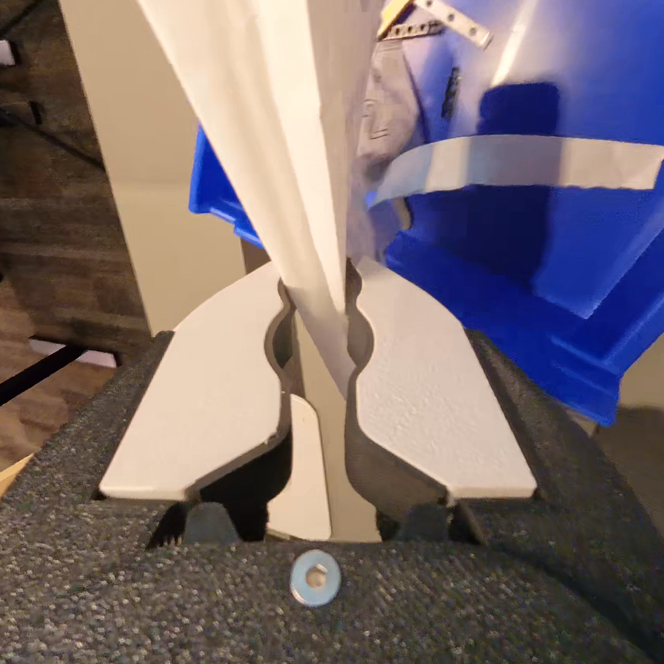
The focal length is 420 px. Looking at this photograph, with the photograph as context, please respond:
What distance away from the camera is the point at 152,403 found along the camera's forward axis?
0.08 metres

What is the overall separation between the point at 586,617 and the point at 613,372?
26.4 cm

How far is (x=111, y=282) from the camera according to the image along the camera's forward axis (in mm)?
1677

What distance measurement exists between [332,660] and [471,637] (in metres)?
0.01

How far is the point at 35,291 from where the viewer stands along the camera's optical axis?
1.88 metres

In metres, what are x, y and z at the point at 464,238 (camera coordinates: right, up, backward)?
(0.097, 0.073, -0.311)

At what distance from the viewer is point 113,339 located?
184.9 cm

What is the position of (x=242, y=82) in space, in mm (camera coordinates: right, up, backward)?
(-16, 45, -70)

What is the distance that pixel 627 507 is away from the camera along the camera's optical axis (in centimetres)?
6.5

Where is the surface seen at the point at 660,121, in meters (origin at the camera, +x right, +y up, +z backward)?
(0.191, 0.125, -0.240)

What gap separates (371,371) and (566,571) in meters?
0.04

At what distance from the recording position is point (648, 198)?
0.26m

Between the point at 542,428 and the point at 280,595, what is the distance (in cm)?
5.1

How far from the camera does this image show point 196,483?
0.07 meters

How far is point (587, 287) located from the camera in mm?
300

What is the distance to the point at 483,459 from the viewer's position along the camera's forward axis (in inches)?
2.78
